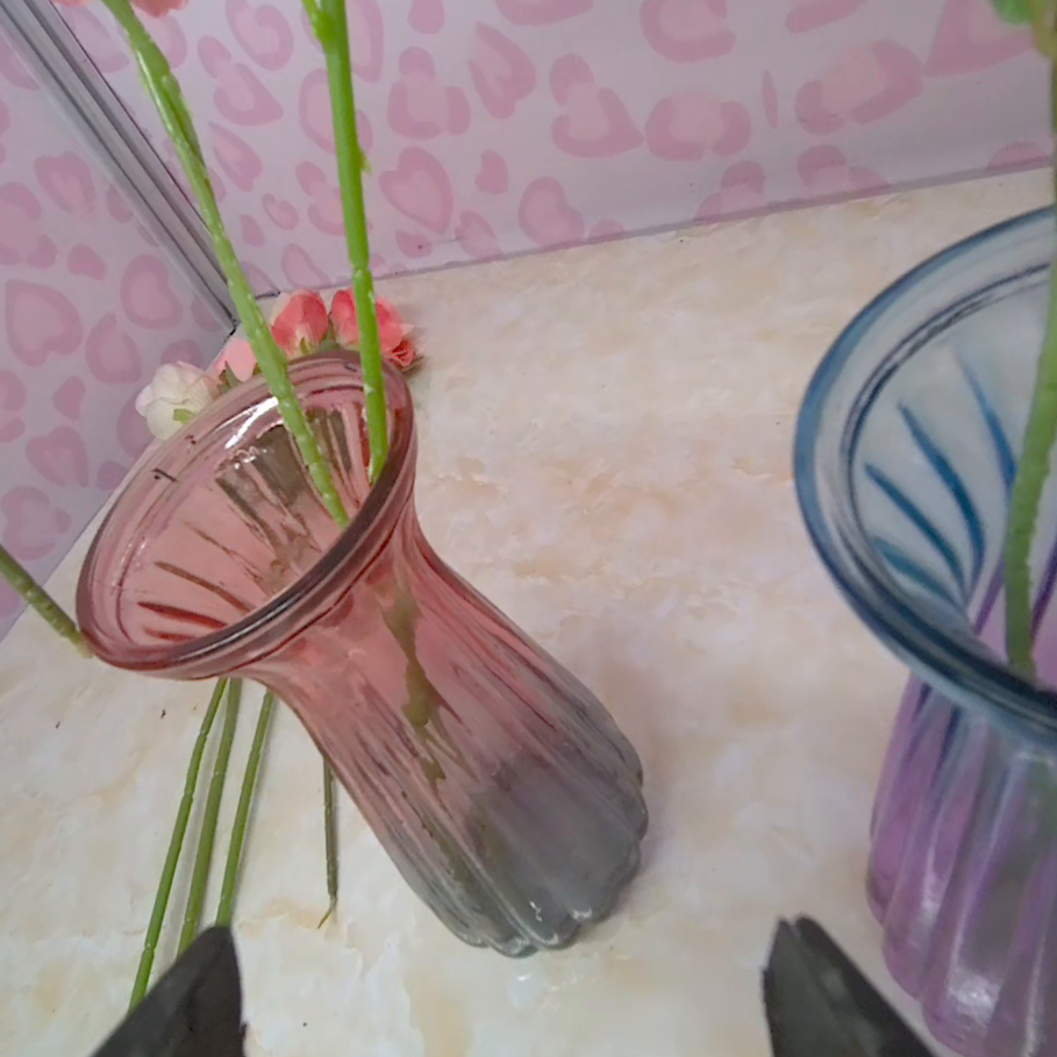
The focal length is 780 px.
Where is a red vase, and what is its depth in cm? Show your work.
Position in the image: (479, 754)
Edge pixels: (191, 422), (523, 953)
Span in pixels = sqrt((523 - 191)^2 + (953 - 422)^2) = 626 px
Actual span ≈ 21.3 cm
Depth = focal length * actual span / span in pixels = 780 * 21.3 / 626 = 26.5 cm
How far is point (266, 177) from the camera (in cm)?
75.3
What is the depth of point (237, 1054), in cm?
9.2
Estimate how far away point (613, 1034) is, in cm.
28.5
